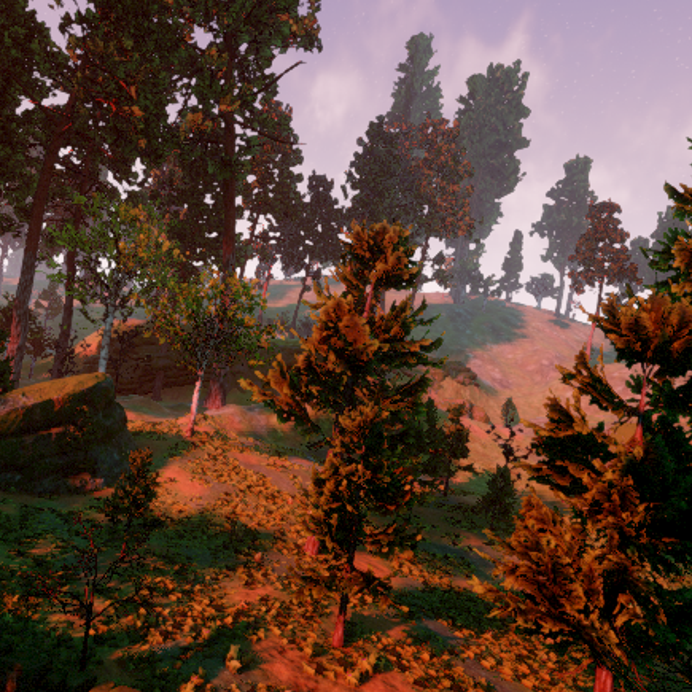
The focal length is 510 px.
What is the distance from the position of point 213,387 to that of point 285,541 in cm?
2440

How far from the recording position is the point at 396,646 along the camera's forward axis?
1376 centimetres

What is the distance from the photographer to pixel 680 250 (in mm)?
16775

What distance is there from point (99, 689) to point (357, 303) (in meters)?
32.8

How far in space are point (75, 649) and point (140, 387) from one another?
43.9m

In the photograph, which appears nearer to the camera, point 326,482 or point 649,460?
point 649,460

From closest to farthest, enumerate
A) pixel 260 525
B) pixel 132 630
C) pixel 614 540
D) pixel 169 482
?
pixel 614 540, pixel 132 630, pixel 260 525, pixel 169 482

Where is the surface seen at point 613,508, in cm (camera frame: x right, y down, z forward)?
(378, 233, 787)

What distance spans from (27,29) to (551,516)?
144 ft

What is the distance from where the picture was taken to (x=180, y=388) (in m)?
53.3

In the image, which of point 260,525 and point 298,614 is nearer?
point 298,614

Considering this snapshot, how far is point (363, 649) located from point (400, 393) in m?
9.28

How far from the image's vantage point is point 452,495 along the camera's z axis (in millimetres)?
35575

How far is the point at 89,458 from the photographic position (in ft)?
71.9

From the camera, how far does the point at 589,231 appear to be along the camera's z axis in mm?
76529

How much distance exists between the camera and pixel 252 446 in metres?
36.3

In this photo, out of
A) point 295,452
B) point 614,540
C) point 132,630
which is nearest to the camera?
point 614,540

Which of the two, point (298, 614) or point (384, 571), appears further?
point (384, 571)

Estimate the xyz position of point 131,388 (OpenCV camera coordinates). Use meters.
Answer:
(-22.60, 4.45, 50.98)

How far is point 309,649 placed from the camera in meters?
12.4

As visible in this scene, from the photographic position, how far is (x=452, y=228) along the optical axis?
7478cm

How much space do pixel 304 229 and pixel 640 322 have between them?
6198 cm

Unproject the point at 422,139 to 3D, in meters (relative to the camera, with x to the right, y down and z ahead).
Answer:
(10.79, -30.63, 76.51)
